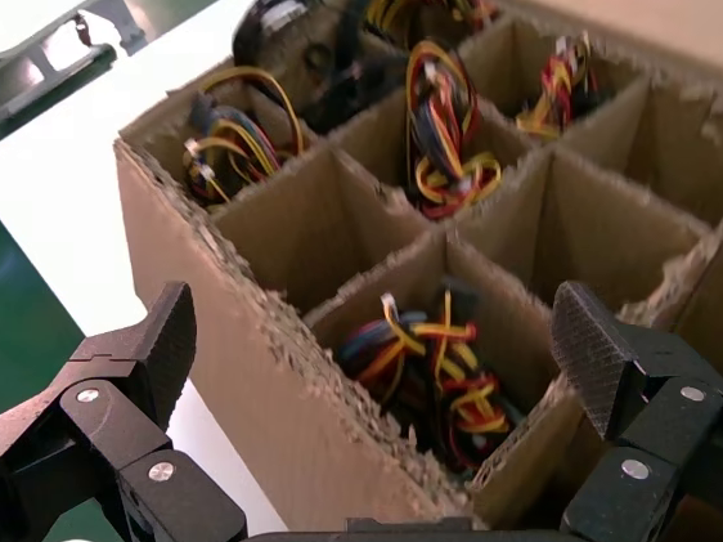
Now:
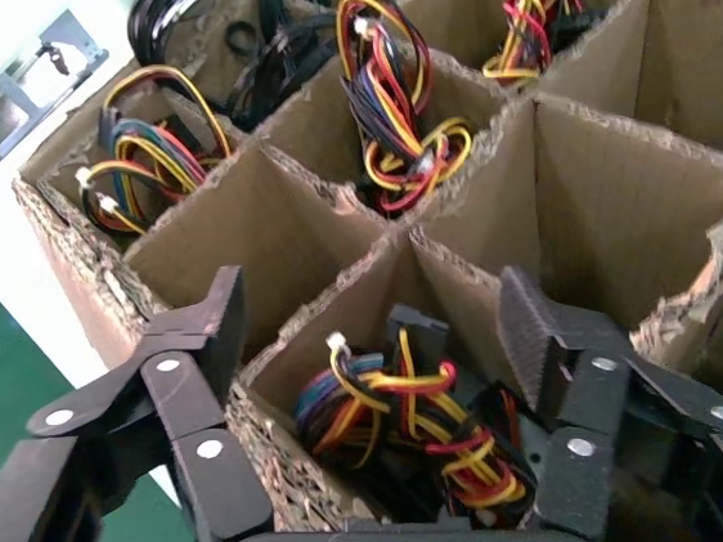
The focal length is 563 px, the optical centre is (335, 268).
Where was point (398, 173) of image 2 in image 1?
[441, 188]
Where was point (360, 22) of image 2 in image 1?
[430, 69]
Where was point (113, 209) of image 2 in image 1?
[210, 177]
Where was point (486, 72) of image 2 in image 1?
[519, 125]
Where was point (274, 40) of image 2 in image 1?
[351, 67]
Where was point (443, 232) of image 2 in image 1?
[471, 237]
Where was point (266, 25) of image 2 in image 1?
[341, 51]
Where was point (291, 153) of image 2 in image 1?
[356, 158]
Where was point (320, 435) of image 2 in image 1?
[361, 370]
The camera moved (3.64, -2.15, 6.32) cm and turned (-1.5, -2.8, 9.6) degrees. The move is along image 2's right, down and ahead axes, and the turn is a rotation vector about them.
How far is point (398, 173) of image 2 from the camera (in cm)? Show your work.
In image 1: (441, 188)
Lens distortion: small
With the camera's turn undone = (441, 188) rotated by (1.5, 2.8, -9.6) degrees = (454, 153)
Parallax in x = 454 - 398 = 56 px
Pixels from centre = 454 - 335 = 119 px
Depth = (focal length · move right - pixels from centre · move ahead) / parallax = (563 · 3.64 - 119 · 6.32) / 56 = (2049.32 - 752.08) / 56 = 1297.24 / 56 = 23.2 cm
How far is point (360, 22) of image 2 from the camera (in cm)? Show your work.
In image 1: (430, 69)
Lens distortion: small
With the camera's turn undone = (430, 69) rotated by (1.5, 2.8, -9.6) degrees = (423, 35)
Parallax in x = 423 - 360 = 63 px
Pixels from centre = 423 - 335 = 88 px
Depth = (focal length · move right - pixels from centre · move ahead) / parallax = (563 · 3.64 - 88 · 6.32) / 63 = (2049.32 - 556.16) / 63 = 1493.16 / 63 = 23.7 cm
